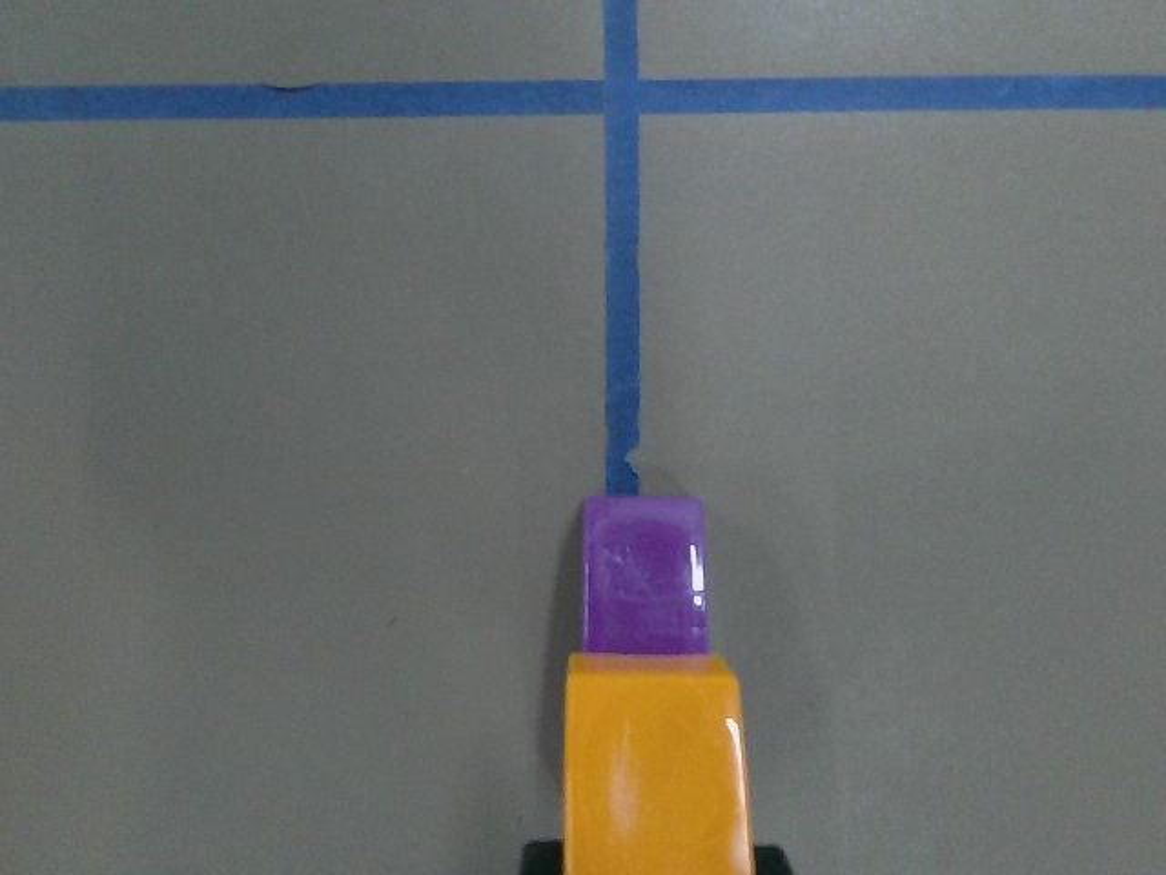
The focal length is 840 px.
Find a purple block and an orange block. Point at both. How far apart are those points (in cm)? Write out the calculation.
Purple block: pixel (642, 573), depth ≈ 20.8 cm
Orange block: pixel (654, 766), depth ≈ 15.0 cm
Offset across the image ≈ 2.5 cm
Depth offset = 20.8 − 15.0 = 5.8 cm
Total distance = √(offset across the image² + depth offset²) = √(2.5² + 5.8²) = 6.3 cm
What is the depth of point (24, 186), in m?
0.243
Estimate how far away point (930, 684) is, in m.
0.236
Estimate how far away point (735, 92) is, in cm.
24.1
